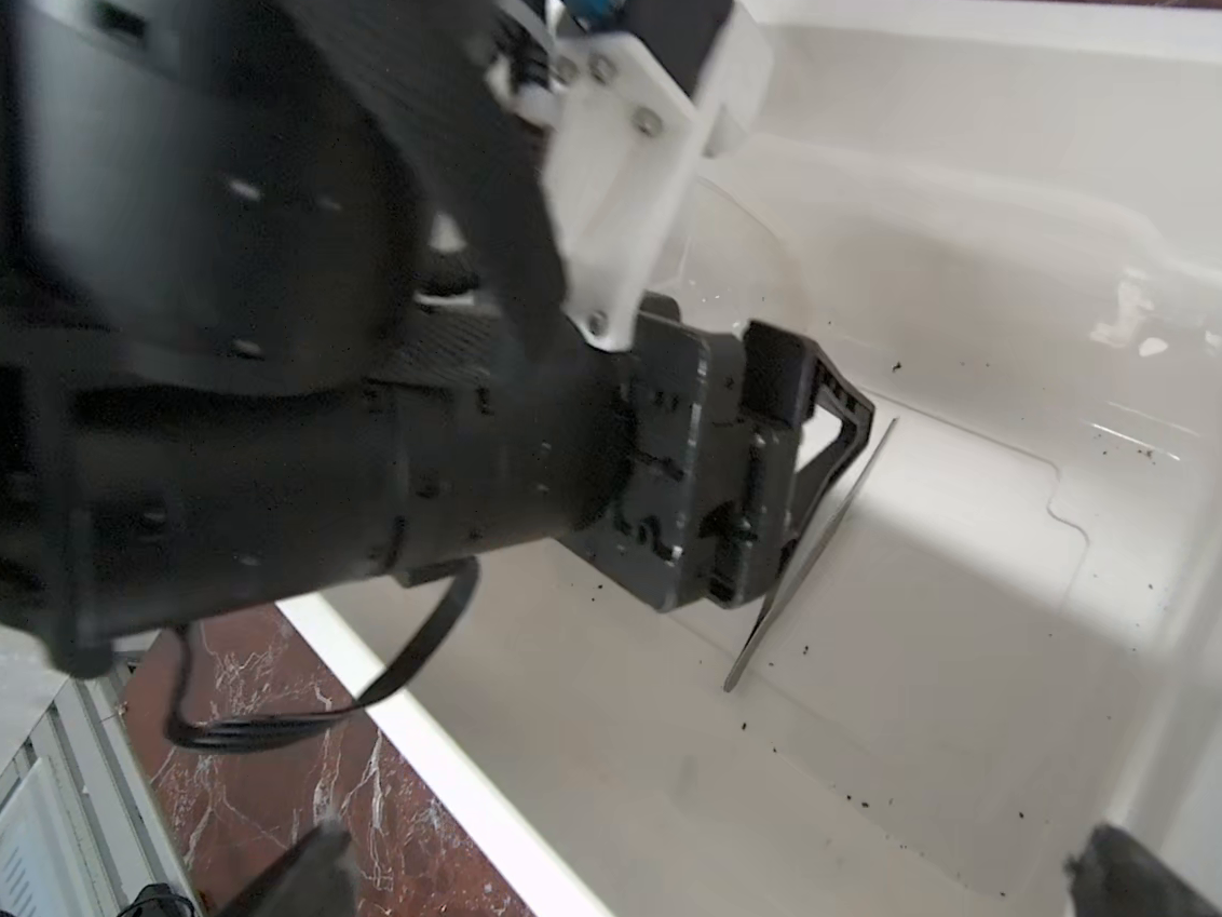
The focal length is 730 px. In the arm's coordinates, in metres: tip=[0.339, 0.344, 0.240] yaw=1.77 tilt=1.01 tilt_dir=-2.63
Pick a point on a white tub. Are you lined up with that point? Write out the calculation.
White tub: pixel (1145, 243)
Going straight down, the gripper lands at: (963, 841)
Offset right in the image ≈ 0.093 m
Offset up in the image ≈ 0.149 m
Image right, in the arm's axes = (cos(yaw), sin(yaw)) = (cos(1.77), sin(1.77)) = (-0.198, 0.980)
Image up, in the arm's axes = (-sin(yaw), cos(yaw)) = (-0.980, -0.198)
Move = offset right · image right + offset up · image up = 0.093 · (-0.198, 0.980) + 0.149 · (-0.980, -0.198) = (-0.164, 0.062) m
Target = tip + move = (0.339, 0.344) + (-0.164, 0.062) = (0.175, 0.406) m
Length of the move = √((-0.164)² + 0.062²) = 0.175 m
Lined up (within 0.02 m)? 0.175 ≥ 0.02, so no
